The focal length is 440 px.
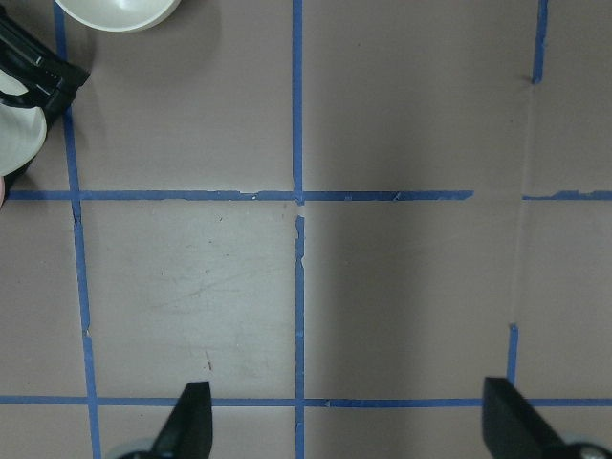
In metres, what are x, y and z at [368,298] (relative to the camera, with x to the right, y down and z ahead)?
(0.066, 0.074, 0.489)

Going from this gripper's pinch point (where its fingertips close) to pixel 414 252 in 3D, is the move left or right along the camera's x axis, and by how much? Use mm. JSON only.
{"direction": "right", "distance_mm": 102}

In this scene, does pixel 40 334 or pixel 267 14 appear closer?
pixel 267 14

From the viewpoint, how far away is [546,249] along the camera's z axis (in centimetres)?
47.5

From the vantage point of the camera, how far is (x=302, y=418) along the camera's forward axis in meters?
0.514

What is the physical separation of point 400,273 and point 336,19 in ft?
0.890

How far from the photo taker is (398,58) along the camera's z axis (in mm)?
448

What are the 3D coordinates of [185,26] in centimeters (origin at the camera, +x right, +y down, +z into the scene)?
(-12.5, -20.7, 44.7)

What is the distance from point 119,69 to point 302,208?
23.7cm

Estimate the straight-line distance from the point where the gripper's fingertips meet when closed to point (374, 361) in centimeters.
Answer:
35.8

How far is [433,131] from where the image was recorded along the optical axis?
458 millimetres

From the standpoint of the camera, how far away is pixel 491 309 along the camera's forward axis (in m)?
0.487

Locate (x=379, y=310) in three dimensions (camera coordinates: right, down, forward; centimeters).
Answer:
(7.8, 8.7, 49.1)

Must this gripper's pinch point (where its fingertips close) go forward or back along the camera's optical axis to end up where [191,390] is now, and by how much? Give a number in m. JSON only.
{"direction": "back", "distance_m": 0.020}

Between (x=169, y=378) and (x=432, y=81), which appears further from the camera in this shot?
(x=169, y=378)

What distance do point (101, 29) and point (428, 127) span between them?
327mm

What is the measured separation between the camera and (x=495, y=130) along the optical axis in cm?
45.6

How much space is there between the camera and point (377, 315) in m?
0.492

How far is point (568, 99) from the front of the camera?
1.477ft

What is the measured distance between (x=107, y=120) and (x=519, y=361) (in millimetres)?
519

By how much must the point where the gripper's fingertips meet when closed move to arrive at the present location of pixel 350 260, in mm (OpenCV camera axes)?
(33, -26, 322)

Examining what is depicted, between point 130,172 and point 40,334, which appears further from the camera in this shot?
point 40,334

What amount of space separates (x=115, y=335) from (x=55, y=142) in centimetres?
22.0

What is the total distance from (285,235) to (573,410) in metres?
0.386

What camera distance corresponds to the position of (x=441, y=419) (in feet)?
1.675
